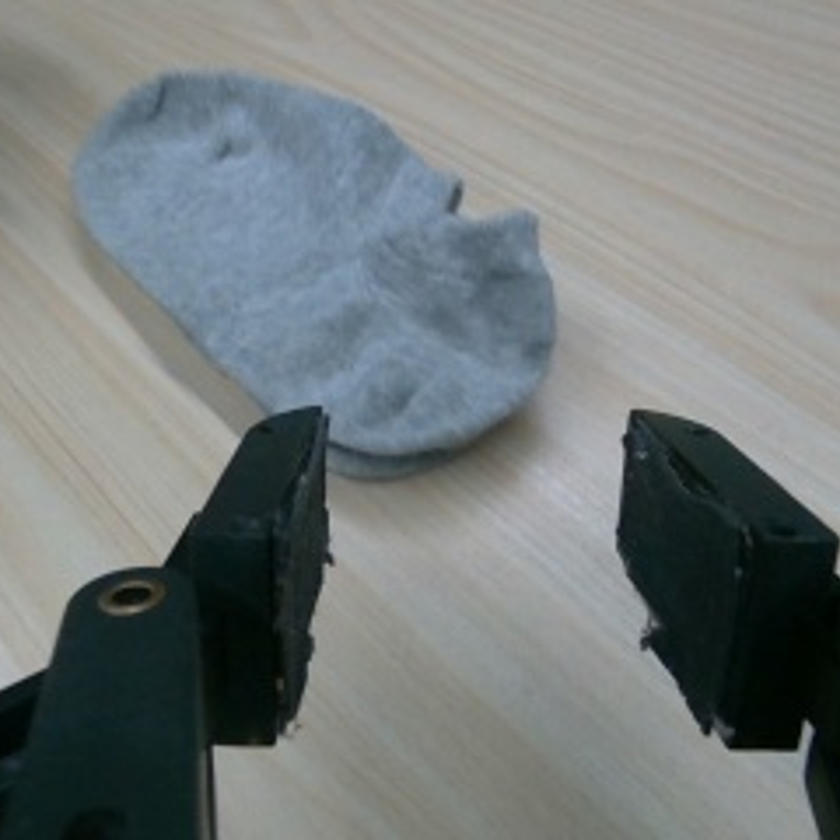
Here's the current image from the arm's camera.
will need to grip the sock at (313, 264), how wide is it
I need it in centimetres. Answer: Roughly 9.0 centimetres.
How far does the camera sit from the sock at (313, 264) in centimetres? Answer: Estimated at 20.3 centimetres.
